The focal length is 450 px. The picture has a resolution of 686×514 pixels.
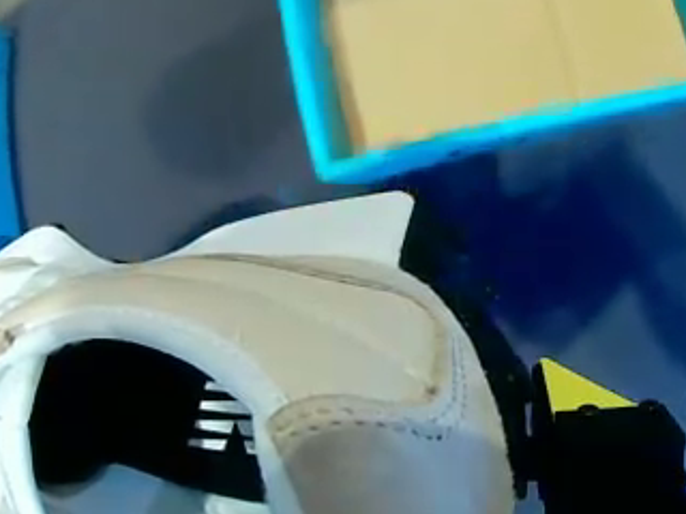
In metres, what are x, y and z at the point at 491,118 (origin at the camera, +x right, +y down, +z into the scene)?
(0.124, -0.118, 0.355)

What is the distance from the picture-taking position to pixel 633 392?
374 mm

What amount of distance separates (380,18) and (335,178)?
0.20 meters

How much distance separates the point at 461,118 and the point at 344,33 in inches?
5.11

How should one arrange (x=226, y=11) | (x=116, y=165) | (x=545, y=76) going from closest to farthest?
(x=545, y=76), (x=226, y=11), (x=116, y=165)

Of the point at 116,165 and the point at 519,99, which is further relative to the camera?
the point at 116,165

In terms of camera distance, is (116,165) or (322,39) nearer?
(322,39)

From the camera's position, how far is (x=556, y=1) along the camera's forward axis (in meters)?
0.33

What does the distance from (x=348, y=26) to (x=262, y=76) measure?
0.09m

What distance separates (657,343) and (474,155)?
0.27 m

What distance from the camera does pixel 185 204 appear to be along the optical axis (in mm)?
406

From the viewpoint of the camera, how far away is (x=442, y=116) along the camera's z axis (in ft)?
1.18

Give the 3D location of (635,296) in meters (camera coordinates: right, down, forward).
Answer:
(0.272, 0.045, 0.363)

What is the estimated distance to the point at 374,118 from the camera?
1.206ft

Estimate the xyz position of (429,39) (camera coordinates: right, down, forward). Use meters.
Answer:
(0.067, -0.187, 0.352)

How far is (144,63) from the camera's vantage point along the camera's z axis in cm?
39.5

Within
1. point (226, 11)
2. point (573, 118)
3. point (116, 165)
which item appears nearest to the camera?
point (573, 118)

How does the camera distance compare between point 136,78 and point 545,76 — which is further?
point 136,78

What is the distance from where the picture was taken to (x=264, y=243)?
12.2 cm

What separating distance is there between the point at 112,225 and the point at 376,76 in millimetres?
300

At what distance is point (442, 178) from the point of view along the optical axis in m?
0.37

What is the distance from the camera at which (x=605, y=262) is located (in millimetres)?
362

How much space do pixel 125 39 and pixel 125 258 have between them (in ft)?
0.70
